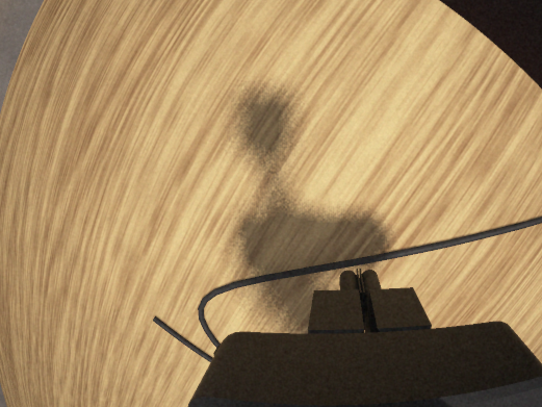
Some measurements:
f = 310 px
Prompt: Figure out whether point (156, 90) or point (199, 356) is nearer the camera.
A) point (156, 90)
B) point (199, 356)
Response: A

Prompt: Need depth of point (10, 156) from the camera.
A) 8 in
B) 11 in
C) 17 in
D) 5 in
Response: B

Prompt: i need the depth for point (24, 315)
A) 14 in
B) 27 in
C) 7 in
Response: A

